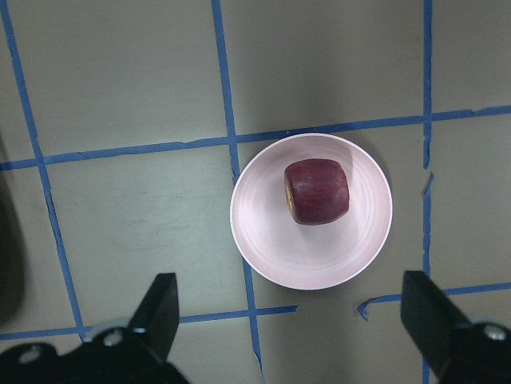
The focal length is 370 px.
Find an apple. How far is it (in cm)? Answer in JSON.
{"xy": [314, 182], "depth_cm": 39.9}
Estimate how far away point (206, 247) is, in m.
0.49
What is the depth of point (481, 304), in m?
0.52
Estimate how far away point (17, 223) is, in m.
0.48
